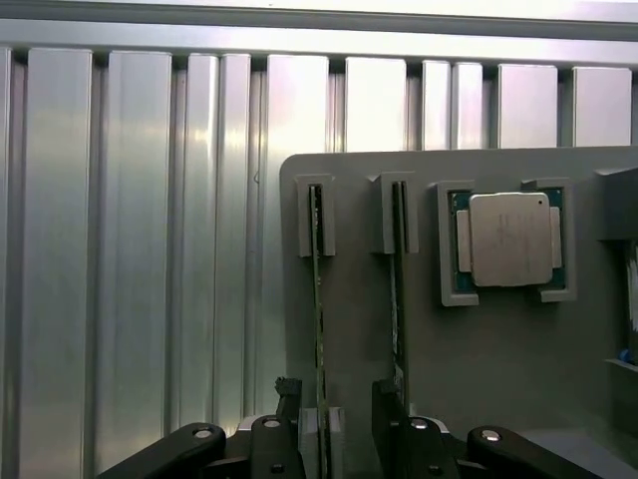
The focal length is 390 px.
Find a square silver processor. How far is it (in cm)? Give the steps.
Location: (510, 224)
Opposite edges: (508, 192), (514, 286)
Apparent size = sqrt((514 - 508)**2 + (286 - 192)**2) = 94 px
Real size ~ 4.3 cm
Distance from the camera = focal length * real size / apparent size = 390 * 4.3 / 94 = 17.8 cm
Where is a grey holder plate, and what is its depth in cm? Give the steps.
Location: (514, 361)
Opposite edges: (286, 316), (624, 308)
Apparent size = sqrt((624 - 286)**2 + (316 - 308)**2) = 338 px
Real size ~ 17.0 cm
Distance from the camera = focal length * real size / apparent size = 390 * 17.0 / 338 = 19.6 cm
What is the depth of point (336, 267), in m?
0.190
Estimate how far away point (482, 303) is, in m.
0.192
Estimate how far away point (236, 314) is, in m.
0.196
